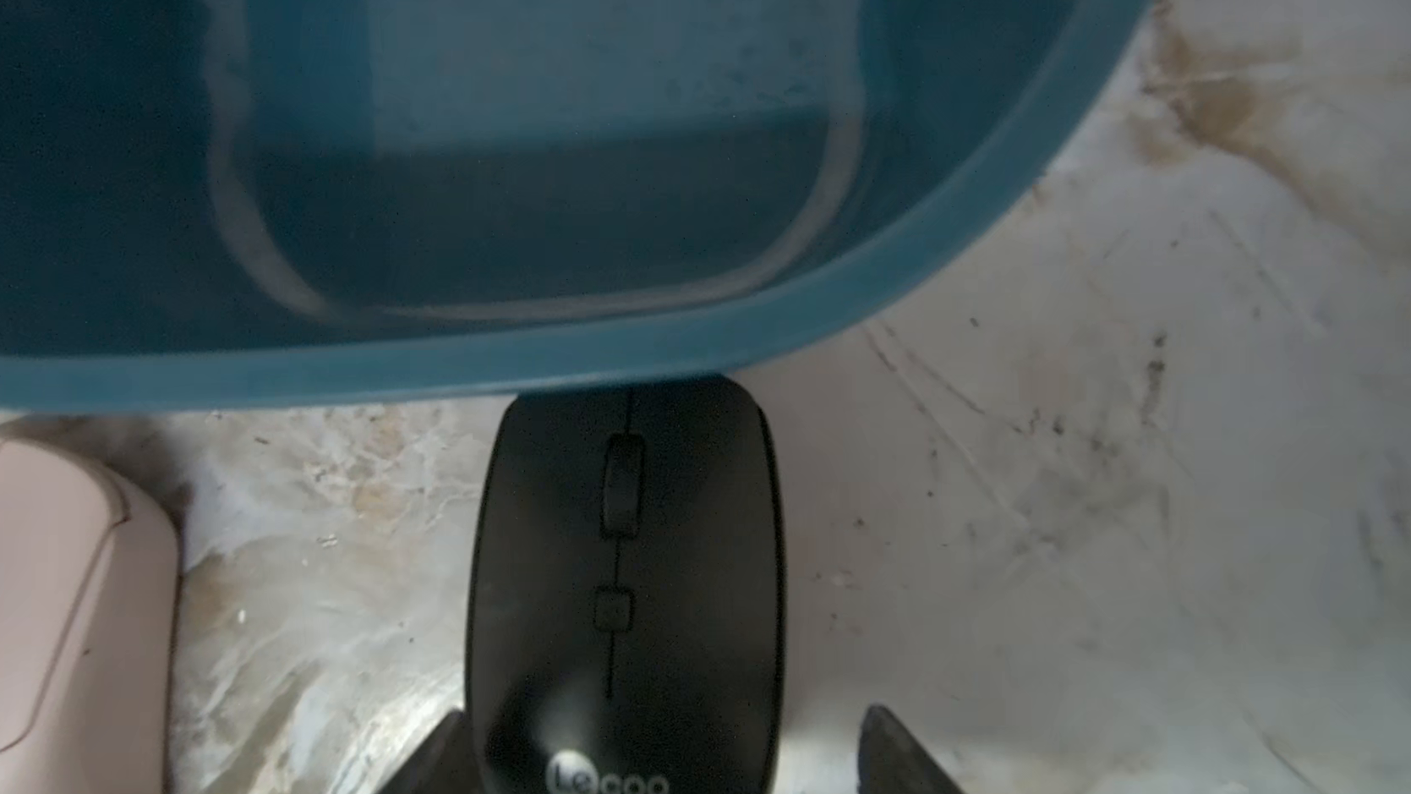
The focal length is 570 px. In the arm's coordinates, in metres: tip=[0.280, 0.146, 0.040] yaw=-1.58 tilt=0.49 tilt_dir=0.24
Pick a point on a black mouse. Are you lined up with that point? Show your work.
Black mouse: at (624, 616)
Where the gripper would land: (671, 743)
Offset right in the image ≈ -0.008 m
Offset up in the image ≈ 0.020 m
Image right, in the arm's axes = (cos(yaw), sin(yaw)) = (cos(-1.58), sin(-1.58)) = (-0.009, -1.000)
Image up, in the arm's axes = (-sin(yaw), cos(yaw)) = (1.000, -0.009)
Move = offset right * image right + offset up * image up = -0.008 * (-0.009, -1.000) + 0.020 * (1.000, -0.009) = (0.020, 0.008) m
Target = tip + move = (0.280, 0.146) + (0.020, 0.008) = (0.300, 0.154) m
Distance to move = sqrt(0.020^2 + 0.008^2) = 0.022 m
Lined up (within 0.02 m)? 0.022 >= 0.02, so no
